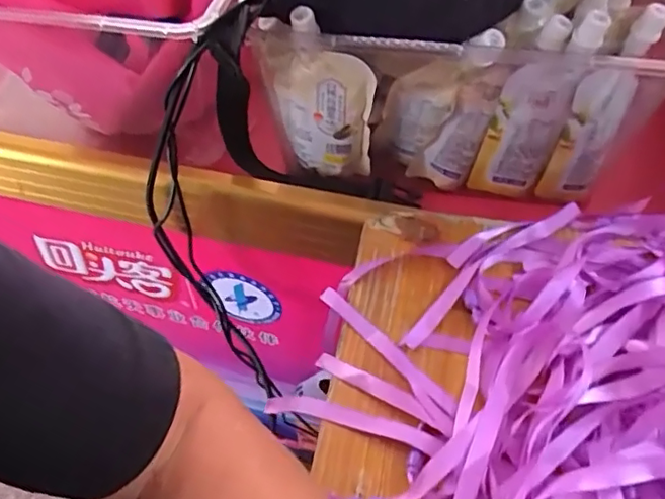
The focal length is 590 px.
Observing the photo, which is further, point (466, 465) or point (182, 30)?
point (182, 30)

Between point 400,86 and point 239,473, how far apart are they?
28.0 centimetres

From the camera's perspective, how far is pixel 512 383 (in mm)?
313

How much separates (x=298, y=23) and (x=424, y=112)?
0.12 m

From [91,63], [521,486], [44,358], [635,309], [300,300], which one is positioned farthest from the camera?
[300,300]

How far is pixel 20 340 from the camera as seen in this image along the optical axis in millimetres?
224

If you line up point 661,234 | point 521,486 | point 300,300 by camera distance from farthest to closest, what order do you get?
point 300,300 → point 661,234 → point 521,486

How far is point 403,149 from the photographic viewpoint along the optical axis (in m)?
0.48

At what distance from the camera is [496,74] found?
0.39 meters

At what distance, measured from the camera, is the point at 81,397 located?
23.9 cm

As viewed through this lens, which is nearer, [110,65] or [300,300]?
[110,65]

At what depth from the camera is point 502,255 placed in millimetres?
371

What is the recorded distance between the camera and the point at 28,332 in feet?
0.74

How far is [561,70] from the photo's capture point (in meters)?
0.38

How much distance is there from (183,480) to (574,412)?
18.8 centimetres

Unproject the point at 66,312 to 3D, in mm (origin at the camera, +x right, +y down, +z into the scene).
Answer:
(-110, 26, 240)

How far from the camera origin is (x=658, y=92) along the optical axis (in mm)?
434

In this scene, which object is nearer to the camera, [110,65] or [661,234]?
[661,234]

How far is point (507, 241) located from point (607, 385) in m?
0.11

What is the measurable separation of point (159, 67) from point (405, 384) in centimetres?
28.1

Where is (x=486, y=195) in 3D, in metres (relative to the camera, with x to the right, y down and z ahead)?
(0.123, -0.043, 0.472)

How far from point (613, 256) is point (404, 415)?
0.17 m

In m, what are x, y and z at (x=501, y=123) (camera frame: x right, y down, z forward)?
(0.117, -0.087, 0.408)
